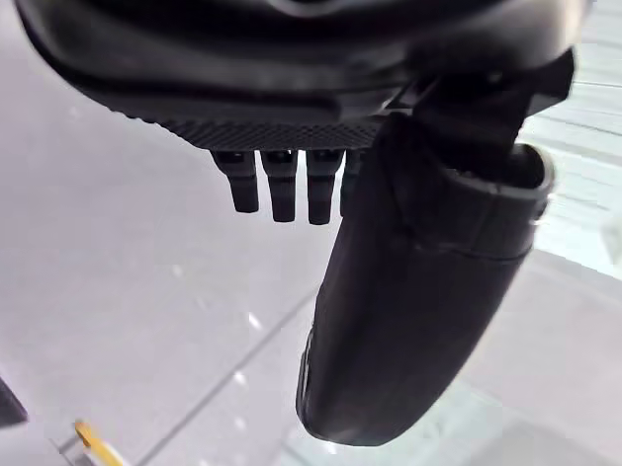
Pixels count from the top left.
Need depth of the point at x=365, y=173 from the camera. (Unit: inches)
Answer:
2.1 inches
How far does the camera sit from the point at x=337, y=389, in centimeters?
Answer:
6.5 centimeters
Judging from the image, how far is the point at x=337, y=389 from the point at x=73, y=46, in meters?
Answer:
0.074 meters
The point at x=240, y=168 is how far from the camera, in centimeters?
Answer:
14.3 centimeters
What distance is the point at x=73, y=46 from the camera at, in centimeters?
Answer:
4.5 centimeters
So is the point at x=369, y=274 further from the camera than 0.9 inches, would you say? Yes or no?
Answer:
yes
